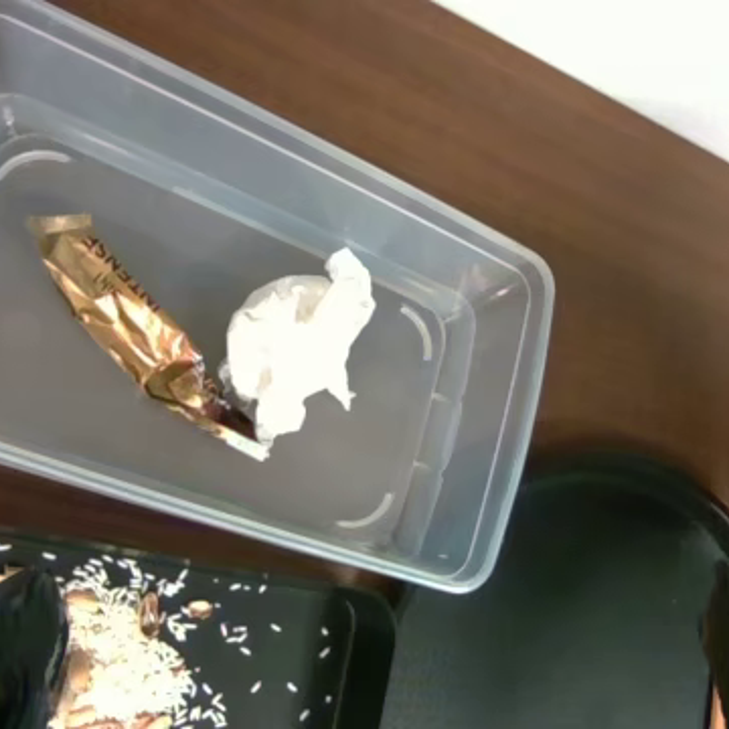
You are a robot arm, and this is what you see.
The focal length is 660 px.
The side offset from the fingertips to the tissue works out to 47 millimeters to the left.
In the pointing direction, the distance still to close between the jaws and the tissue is 269 millimeters.
